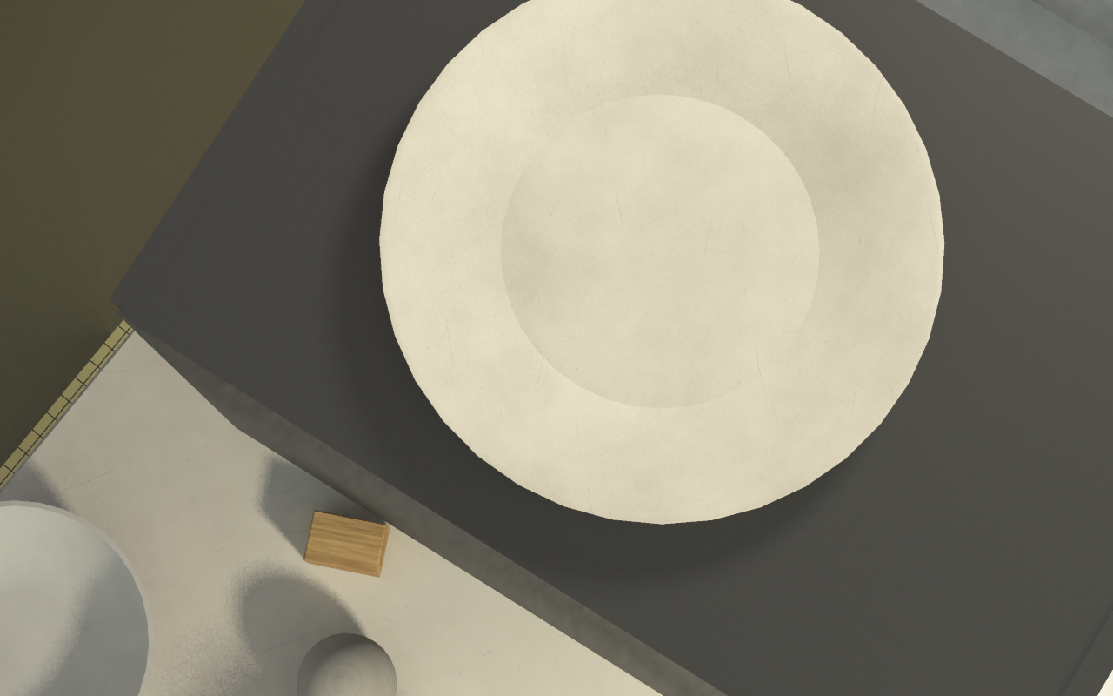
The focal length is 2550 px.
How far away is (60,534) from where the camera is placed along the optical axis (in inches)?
57.69

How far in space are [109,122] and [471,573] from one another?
1.647 feet

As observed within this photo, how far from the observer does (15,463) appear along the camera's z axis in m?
2.155

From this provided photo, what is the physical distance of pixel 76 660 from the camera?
1.473m

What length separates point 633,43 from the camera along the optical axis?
1096mm

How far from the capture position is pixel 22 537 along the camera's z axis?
1.471m

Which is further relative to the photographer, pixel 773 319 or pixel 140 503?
pixel 140 503

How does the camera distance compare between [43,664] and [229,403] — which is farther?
[43,664]

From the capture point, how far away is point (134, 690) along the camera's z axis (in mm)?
1444

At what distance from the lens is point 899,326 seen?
1.071 meters

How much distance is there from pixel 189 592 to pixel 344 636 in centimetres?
10.5

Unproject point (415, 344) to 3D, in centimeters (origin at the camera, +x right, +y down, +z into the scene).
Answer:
(-5.9, -0.1, 106.7)

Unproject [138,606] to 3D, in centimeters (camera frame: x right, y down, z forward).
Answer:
(-23.7, 14.7, 145.0)

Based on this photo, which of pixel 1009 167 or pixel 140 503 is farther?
pixel 140 503

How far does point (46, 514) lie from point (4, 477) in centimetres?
72.1

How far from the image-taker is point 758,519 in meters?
1.077

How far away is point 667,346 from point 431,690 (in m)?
0.454
